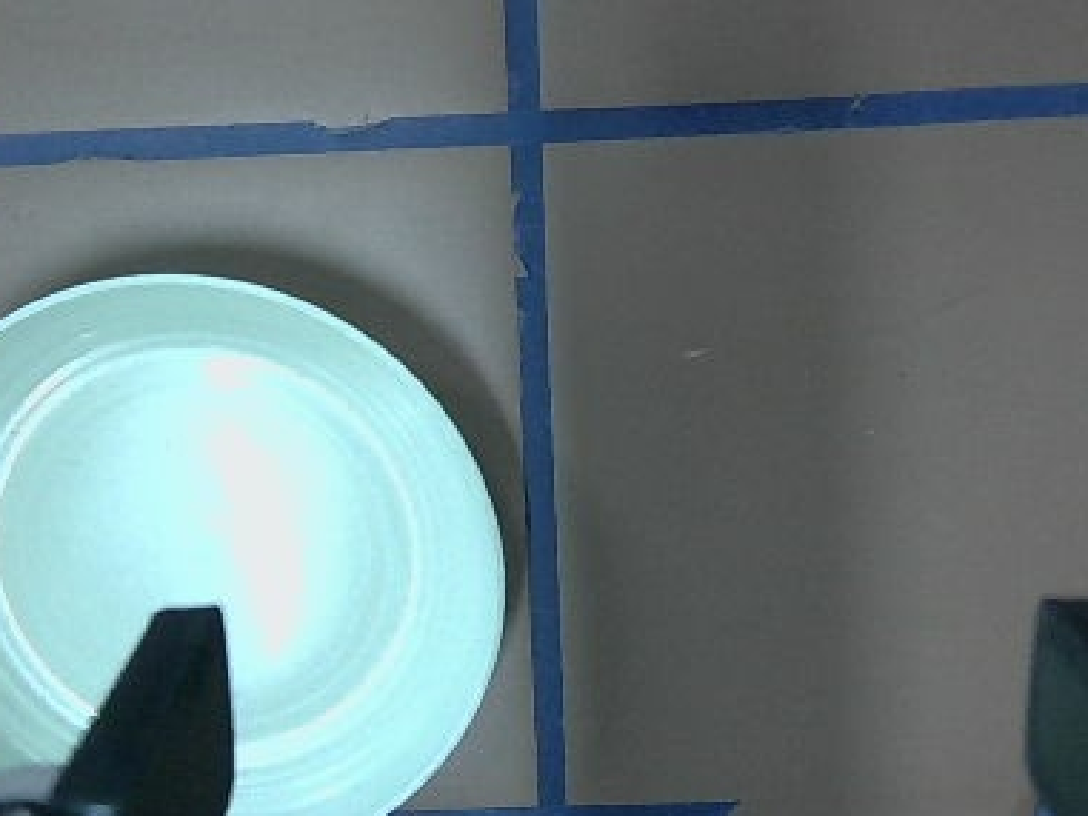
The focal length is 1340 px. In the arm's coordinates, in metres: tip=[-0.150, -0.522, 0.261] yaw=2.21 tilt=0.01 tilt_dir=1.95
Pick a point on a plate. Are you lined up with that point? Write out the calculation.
Plate: pixel (138, 446)
Going straight down, the gripper lands at: (580, 266)
Gap right in the image ~ -0.141 m
Gap up in the image ~ -0.055 m
Image right, in the arm's axes = (cos(yaw), sin(yaw)) = (cos(2.21), sin(2.21)) = (-0.597, 0.803)
Image up, in the arm's axes = (-sin(yaw), cos(yaw)) = (-0.803, -0.597)
Move = gap right * image right + gap up * image up = -0.141 * (-0.597, 0.803) + (-0.055) * (-0.803, -0.597) = (0.128, -0.080) m
Target = tip + move = (-0.150, -0.522) + (0.128, -0.080) = (-0.022, -0.602) m
Length of the move = sqrt(0.128**2 + (-0.080)**2) = 0.151 m
Lined up (within 0.02 m)? 0.151 >= 0.02, so no
